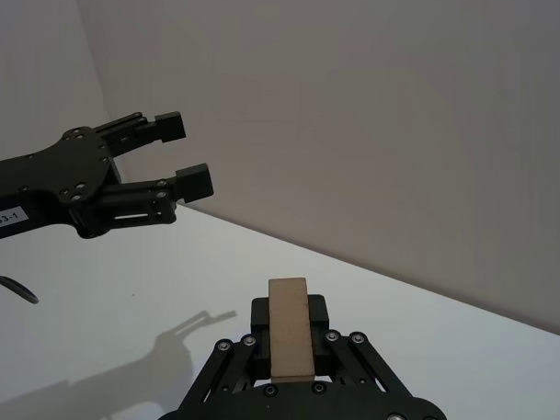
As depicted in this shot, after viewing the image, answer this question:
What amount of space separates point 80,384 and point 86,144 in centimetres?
24.6

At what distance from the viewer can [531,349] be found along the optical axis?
1.058 ft

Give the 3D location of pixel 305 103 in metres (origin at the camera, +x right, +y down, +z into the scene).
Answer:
(0.030, -0.123, 0.420)

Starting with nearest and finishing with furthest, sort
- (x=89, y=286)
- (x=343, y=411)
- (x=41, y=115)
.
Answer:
(x=343, y=411) < (x=89, y=286) < (x=41, y=115)

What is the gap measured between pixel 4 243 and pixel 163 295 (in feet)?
1.210

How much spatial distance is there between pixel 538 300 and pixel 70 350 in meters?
0.469

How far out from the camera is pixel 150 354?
356 millimetres

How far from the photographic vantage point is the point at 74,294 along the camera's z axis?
18.09 inches

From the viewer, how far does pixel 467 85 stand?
0.301m

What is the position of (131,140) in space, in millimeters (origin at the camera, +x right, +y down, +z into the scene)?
(-99, -47, 240)

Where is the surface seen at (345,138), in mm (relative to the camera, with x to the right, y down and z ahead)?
(73, -80, 405)

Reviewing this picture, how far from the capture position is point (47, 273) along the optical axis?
0.512 m

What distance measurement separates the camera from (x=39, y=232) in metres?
0.622

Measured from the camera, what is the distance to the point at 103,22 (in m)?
0.575

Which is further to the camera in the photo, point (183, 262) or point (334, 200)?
point (183, 262)

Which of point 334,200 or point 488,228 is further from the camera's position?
point 334,200

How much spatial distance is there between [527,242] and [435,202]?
86 mm

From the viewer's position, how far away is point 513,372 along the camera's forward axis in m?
0.306

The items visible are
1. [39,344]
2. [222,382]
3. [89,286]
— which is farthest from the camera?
[89,286]

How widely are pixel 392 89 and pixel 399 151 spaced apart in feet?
0.202

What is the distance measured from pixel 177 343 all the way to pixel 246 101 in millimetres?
306

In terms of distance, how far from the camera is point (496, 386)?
0.976 ft

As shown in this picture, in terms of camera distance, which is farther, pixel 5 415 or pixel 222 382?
pixel 5 415
